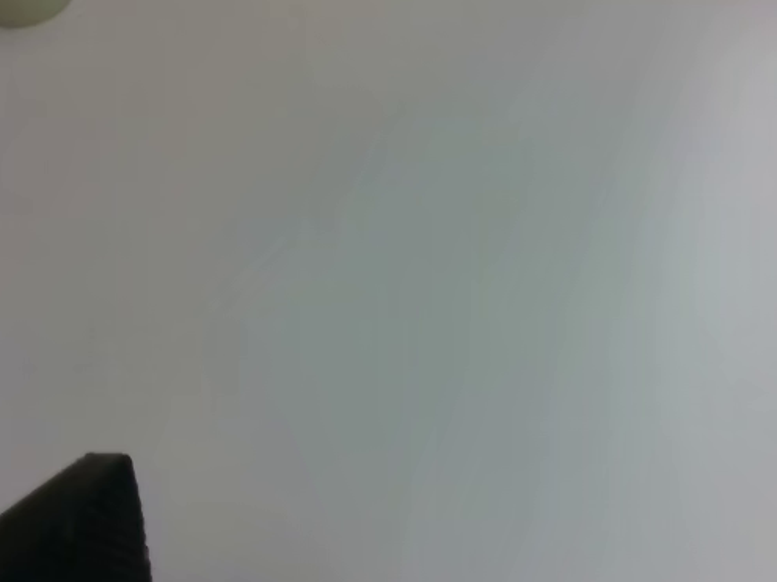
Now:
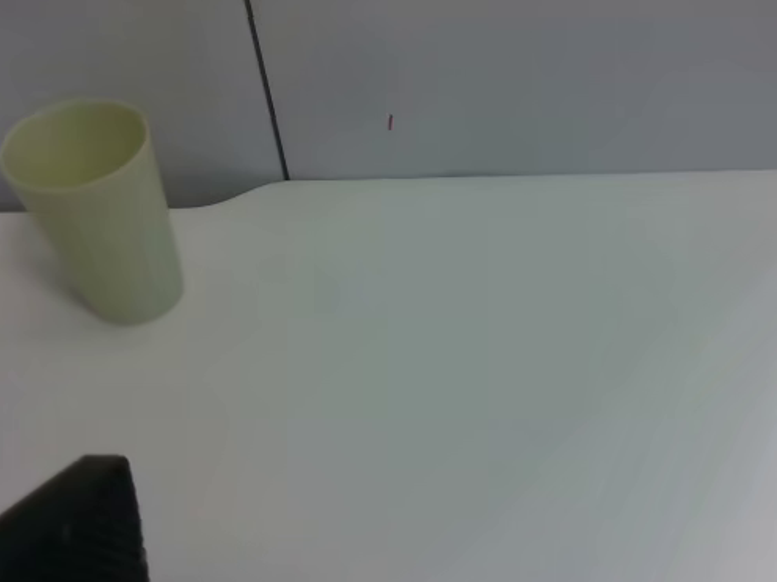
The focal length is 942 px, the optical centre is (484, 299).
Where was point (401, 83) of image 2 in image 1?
out of view
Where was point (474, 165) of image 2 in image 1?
out of view
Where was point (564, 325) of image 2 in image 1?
[472, 12]
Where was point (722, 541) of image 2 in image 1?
[627, 171]
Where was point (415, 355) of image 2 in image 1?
[325, 42]
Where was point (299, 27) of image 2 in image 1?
out of view
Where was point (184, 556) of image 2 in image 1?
[109, 209]
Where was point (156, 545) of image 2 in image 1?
[80, 202]
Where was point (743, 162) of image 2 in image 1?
out of view
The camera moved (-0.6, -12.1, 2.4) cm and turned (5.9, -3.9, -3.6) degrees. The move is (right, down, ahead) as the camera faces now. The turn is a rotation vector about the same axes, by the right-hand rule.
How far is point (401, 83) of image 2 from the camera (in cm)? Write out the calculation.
Same point in image 1: out of view, so can't triangulate
Depth ~ 57.4 cm
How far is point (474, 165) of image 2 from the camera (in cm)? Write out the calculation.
Same point in image 1: out of view, so can't triangulate
Depth ~ 62.2 cm
